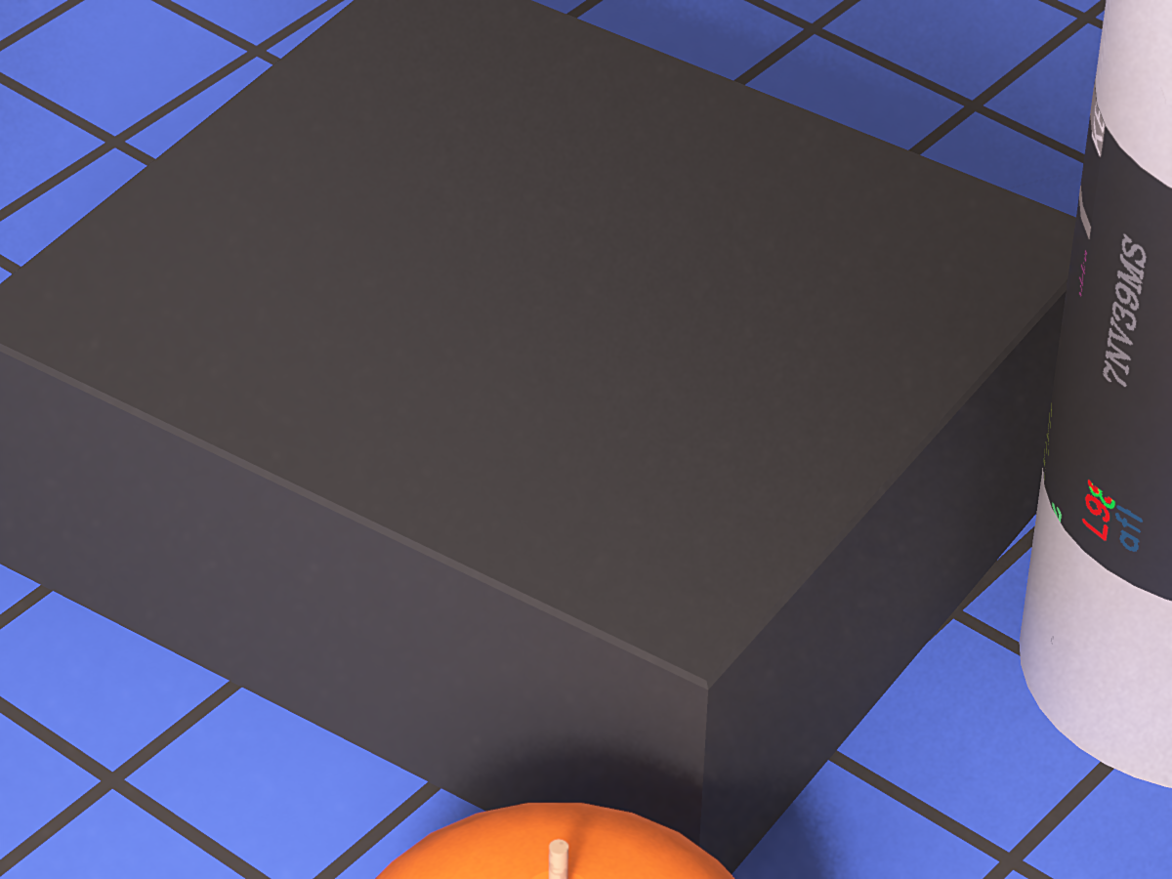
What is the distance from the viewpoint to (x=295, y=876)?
0.571 m

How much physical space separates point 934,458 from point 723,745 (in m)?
0.063

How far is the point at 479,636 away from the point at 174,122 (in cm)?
19.4

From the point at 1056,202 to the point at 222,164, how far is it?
17.1 centimetres

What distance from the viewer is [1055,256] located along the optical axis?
606 millimetres

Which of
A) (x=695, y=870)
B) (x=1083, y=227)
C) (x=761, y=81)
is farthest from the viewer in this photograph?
(x=761, y=81)

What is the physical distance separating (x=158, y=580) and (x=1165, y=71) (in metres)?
0.189

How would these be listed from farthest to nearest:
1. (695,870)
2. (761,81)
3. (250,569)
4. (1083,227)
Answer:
(761,81)
(250,569)
(1083,227)
(695,870)

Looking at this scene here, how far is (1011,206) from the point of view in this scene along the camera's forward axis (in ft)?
2.021

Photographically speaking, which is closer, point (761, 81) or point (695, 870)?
point (695, 870)

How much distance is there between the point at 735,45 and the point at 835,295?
0.494 feet

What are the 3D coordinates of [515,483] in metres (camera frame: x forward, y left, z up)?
(0.563, 0.011, -0.007)

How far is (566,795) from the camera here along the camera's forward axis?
566 mm

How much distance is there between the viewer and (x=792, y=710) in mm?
566

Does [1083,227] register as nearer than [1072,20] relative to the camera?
Yes

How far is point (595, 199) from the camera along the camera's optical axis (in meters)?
0.615

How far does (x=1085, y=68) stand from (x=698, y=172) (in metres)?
0.141

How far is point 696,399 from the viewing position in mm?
578

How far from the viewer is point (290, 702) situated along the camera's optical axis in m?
0.595

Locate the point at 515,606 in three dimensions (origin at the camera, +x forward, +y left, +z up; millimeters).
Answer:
(546, 11, -25)

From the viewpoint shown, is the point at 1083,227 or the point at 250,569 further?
the point at 250,569

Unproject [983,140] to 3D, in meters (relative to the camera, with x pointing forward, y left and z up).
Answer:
(0.715, -0.077, 0.058)

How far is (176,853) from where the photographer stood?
57.4 centimetres
